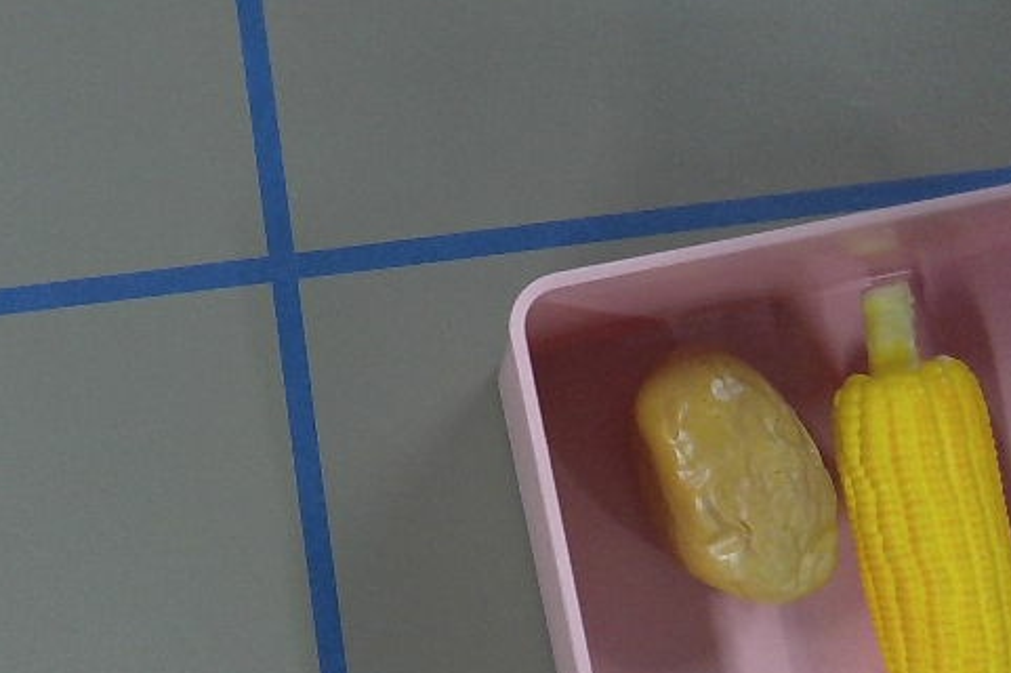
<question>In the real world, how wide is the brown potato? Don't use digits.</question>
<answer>Six centimetres</answer>
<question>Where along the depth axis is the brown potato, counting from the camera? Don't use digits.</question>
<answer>Thirty-three centimetres</answer>
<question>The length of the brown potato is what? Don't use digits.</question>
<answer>Nine centimetres</answer>
